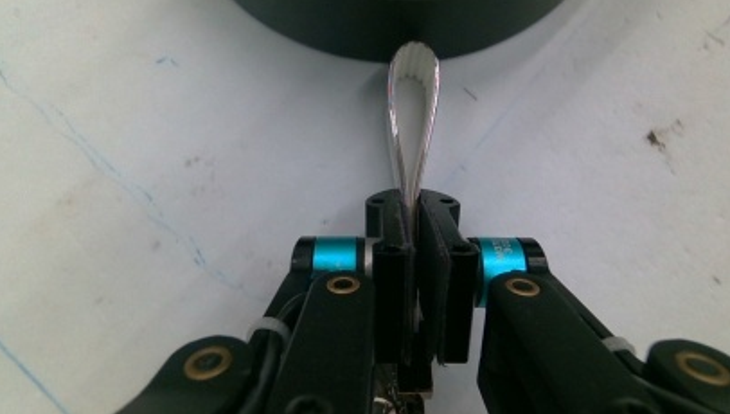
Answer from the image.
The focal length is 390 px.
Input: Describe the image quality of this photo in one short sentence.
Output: The photo is a little soft and grainy, but the main shapes are easy to make out.
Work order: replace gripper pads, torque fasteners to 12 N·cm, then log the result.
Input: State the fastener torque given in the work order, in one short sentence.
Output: The fasteners should be torqued to 12 N·cm.
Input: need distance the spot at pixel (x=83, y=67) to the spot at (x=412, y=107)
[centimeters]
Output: 10.5 cm
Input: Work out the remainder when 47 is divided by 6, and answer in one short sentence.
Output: The remainder is 5.
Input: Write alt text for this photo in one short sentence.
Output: A black robotic gripper with bright blue joints grasps a silvery item in front of a dark rounded object on a marked white surface.
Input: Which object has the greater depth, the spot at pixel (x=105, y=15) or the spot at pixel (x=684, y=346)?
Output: the spot at pixel (x=105, y=15)
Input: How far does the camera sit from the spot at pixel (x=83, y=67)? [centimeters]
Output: 12.4 cm
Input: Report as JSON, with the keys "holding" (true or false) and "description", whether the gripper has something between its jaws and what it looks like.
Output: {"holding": true, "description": "a shiny silvery, narrow loop-shaped item with a pale ridged inner surface"}
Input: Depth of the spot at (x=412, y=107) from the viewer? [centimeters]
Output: 11.6 cm
